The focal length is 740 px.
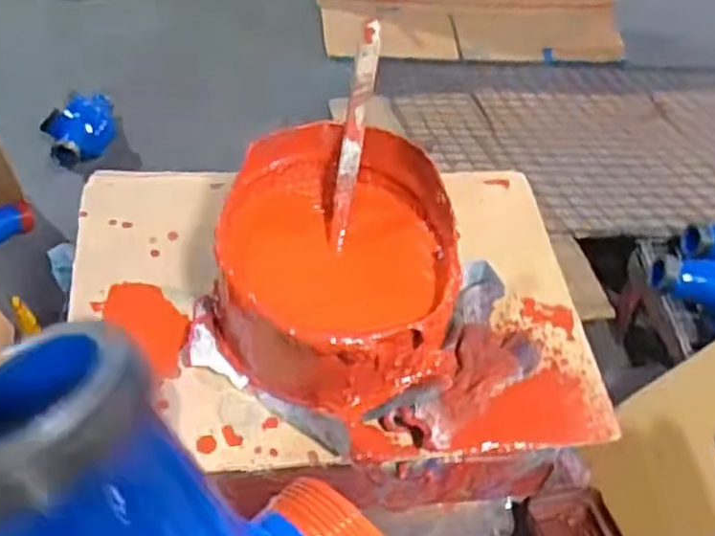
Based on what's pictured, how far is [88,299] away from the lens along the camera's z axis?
54.1 centimetres

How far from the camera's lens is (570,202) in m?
1.059

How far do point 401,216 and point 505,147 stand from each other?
2.585 ft

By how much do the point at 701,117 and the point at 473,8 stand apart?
0.529 metres

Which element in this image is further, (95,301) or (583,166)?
(583,166)

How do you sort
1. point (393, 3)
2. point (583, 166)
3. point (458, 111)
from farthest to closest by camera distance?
point (393, 3)
point (458, 111)
point (583, 166)

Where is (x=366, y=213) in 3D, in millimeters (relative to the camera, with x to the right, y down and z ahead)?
(6, -39, 538)

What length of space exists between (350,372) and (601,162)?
87.0 cm

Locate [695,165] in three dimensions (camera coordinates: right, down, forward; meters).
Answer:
(0.583, -0.178, 1.286)

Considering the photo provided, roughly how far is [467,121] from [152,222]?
2.881 ft

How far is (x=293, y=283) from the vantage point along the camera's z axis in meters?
0.477

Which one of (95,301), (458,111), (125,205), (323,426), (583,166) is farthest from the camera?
(458,111)

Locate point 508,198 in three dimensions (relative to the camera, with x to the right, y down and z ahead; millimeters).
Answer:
(133, -61, 652)

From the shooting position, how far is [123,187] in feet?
1.993

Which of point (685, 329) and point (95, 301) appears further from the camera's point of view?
point (685, 329)

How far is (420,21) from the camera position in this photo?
161.5 cm

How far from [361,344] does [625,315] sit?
0.714 meters

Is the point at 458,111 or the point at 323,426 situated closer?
the point at 323,426

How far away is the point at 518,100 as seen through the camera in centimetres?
145.2

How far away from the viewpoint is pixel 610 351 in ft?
3.492

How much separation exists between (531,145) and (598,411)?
0.816 m

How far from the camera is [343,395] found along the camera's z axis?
1.636 ft

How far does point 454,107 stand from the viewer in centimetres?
138.6
